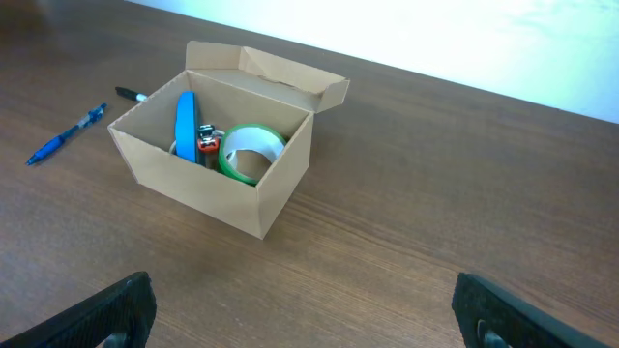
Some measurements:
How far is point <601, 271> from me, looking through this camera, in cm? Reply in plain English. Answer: The z-distance from the camera to point <601, 271> is 38.0 cm.
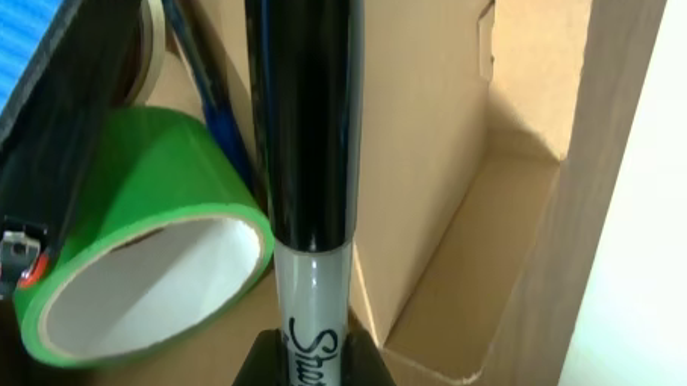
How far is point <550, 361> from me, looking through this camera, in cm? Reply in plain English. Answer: The z-distance from the camera to point <550, 361> is 61.5 cm.
